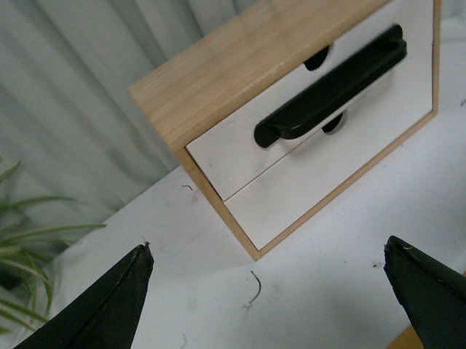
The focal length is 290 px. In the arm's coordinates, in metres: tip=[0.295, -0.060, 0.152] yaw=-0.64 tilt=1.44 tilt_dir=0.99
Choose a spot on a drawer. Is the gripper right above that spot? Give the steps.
Drawer: pixel (234, 153)
Where the gripper would land: below the image
Offset right in the image ≈ -0.038 m
Offset up in the image ≈ 0.174 m
Image right, in the arm's axes = (cos(yaw), sin(yaw)) = (cos(-0.64), sin(-0.64)) = (0.802, -0.597)
Image up, in the arm's axes = (-sin(yaw), cos(yaw)) = (0.597, 0.802)
Move = offset right * image right + offset up * image up = -0.038 * (0.802, -0.597) + 0.174 * (0.597, 0.802) = (0.073, 0.162) m
New position = tip + move = (0.295, -0.060) + (0.073, 0.162) = (0.368, 0.102) m
Distance to move = sqrt(0.073^2 + 0.162^2) = 0.178 m
Lined up (within 0.02 m)? 0.178 >= 0.02, so no
